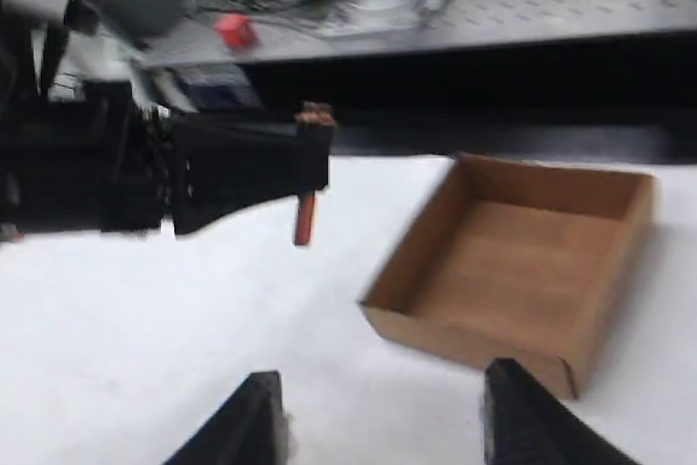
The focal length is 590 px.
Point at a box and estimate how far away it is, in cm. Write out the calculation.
Position in the image: (510, 266)
Edges: (413, 222), (619, 291)
Span in pixels = √((619 − 413)² + (291 − 222)²) = 217 px
True span ≈ 15.1 cm
Distance from the camera = focal length × true span / span in pixels = 590 × 15.1 / 217 = 41.1 cm
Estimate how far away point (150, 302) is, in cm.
55.7
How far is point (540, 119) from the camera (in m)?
0.55
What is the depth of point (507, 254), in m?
0.45
